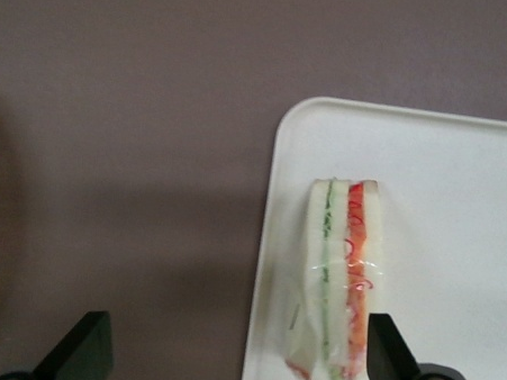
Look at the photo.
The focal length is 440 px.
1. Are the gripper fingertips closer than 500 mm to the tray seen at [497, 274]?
Yep
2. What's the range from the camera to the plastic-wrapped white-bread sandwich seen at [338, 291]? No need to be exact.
The distance from the camera to the plastic-wrapped white-bread sandwich seen at [338, 291] comes out to 267 mm.
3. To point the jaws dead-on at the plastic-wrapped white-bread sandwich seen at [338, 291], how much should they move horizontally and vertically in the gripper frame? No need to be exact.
The sideways and vertical offset from the gripper's axis to the plastic-wrapped white-bread sandwich seen at [338, 291] is 52 mm to the right and 33 mm down.
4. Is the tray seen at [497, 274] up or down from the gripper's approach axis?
For pointing at the tray seen at [497, 274], the required vertical shift in the end effector's frame is down.
